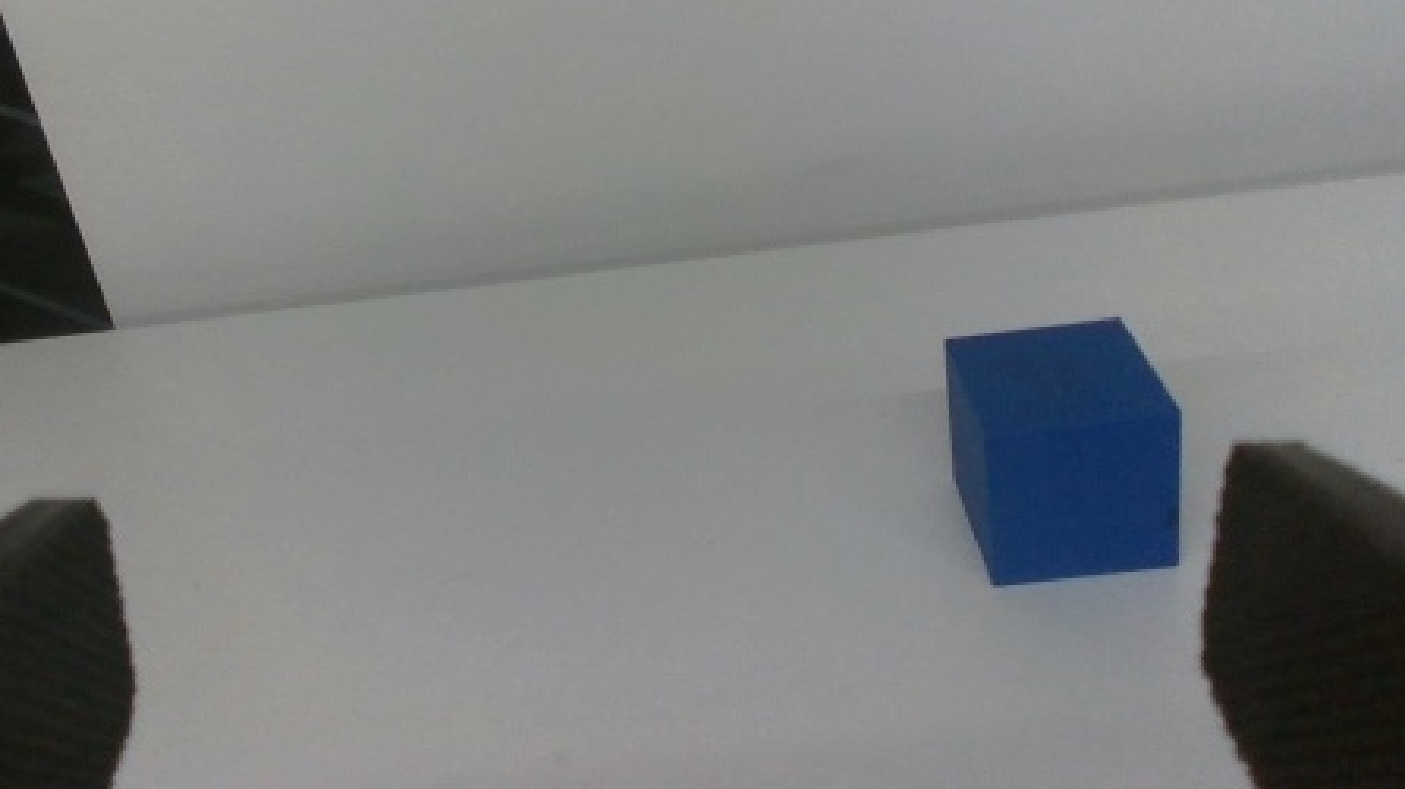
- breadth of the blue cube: 2.5 in
